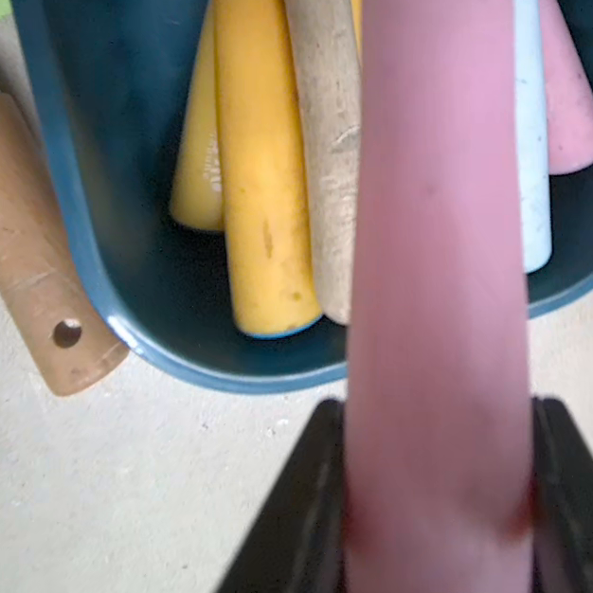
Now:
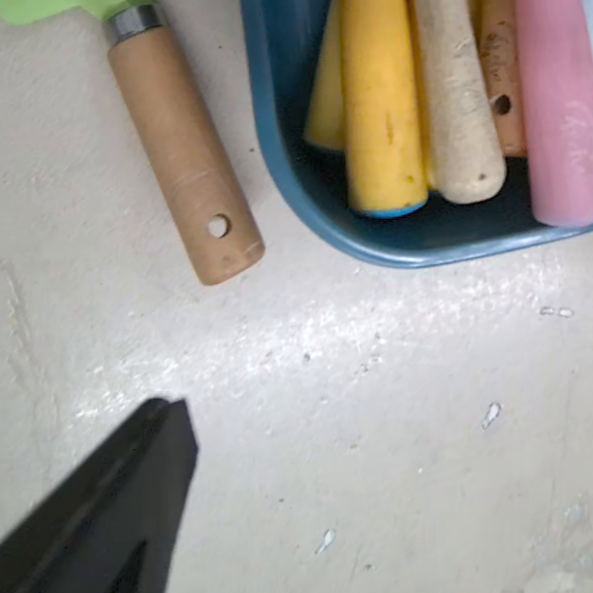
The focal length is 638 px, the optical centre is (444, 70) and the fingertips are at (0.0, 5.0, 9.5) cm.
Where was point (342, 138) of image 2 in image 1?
[220, 231]
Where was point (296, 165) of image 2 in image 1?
[159, 258]
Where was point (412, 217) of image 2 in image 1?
[300, 336]
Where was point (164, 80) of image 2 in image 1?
out of view
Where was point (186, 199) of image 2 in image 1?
[24, 305]
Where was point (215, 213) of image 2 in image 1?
[59, 320]
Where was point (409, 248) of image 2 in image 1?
[305, 361]
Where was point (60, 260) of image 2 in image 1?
out of view
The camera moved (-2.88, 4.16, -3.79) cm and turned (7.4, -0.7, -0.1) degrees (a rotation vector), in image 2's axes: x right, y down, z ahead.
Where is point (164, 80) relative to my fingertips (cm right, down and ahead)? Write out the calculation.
Match in image 1: out of view, so can't triangulate
Depth ≈ 20.3 cm
Right of the camera = (x - centre x) · depth / focal length = (164 - 444) · 20.3 / 638 = -8.9 cm
Down from the camera = (y - centre y) · depth / focal length = (80 - 70) · 20.3 / 638 = 0.3 cm
From the fingertips = (right, down, depth) - fingertips = (-8.9, 0.3, 20.3) - (0.0, 5.0, 9.5) = (-8.9, -4.7, 10.8) cm
Would closing now pinch that exact spot? no
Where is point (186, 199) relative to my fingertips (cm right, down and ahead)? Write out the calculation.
Match in image 1: (24, 305)
Lens distortion: small
Corrected for the turn = (24, 305) rotated by (-7.4, 0.7, 0.1) degrees = (10, 401)
Shift in y = 401 - 199 = 202 px
Pixels from centre = 401 - 70 = 331 px
Depth = (focal length · move down - pixels from centre · move ahead) / shift = (638 · 4.16 - 331 · (-3.79)) / 202 = (2654.08 - (-1254.49)) / 202 = 3908.57 / 202 = 19.3 cm
Right of the camera ≈ -7.8 cm
Down from the camera ≈ 3.7 cm
From the fingertips = (right, down, depth) - fingertips = (-7.8, 3.7, 19.3) - (0.0, 5.0, 9.5) = (-7.8, -1.3, 9.8) cm
Would closing now pinch that exact spot? no
